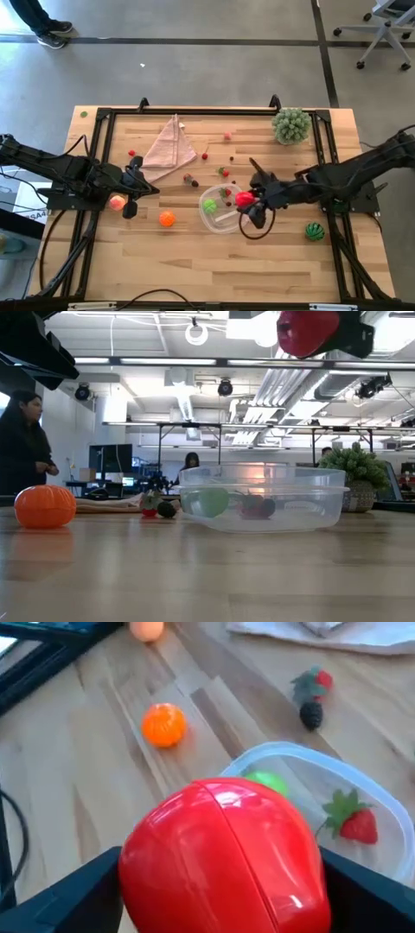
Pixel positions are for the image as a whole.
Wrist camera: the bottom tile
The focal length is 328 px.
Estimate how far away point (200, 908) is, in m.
0.075
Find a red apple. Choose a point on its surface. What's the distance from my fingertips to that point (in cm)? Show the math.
Where the fingertips would meet: at (221, 861), depth ≈ 10.9 cm
Red apple: at (227, 879), depth ≈ 7.5 cm
Ahead = object depth − fingertip depth = 7.5 − 10.9 = -3.4 cm
Right of the fingertips ≈ -0.2 cm
Down from the fingertips ≈ -0.1 cm
Total distance = √(ahead² + right² + down²) = √((-3.4)² + (-0.2)² + (-0.1)²) = 3.4 cm
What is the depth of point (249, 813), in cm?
8.3
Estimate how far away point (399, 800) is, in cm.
28.0
